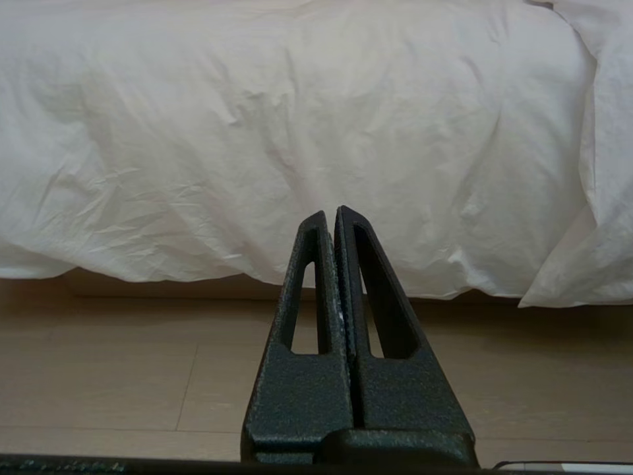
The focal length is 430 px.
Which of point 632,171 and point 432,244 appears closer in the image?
point 632,171

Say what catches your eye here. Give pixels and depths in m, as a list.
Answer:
- duvet (200, 132): 0.639 m

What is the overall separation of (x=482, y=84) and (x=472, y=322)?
1.767 ft

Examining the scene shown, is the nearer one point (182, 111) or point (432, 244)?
point (182, 111)

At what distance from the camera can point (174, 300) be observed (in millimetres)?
993

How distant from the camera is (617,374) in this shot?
0.877 metres

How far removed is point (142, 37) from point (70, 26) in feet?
0.398

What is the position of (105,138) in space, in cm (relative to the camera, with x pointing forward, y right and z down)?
(64.1, -32.3, -15.2)

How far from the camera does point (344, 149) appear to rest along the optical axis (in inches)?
25.76

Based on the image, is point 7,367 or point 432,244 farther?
point 7,367

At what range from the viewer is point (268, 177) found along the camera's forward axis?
67.0cm

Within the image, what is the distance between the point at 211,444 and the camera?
2.441 feet

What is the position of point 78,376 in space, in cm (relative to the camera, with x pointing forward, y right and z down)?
(83.2, -47.9, 27.9)

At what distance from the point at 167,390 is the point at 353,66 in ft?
2.205

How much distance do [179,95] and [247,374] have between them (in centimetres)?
53.4

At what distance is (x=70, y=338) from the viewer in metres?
0.901

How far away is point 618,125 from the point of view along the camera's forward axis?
1.932 ft

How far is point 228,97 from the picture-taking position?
637 mm
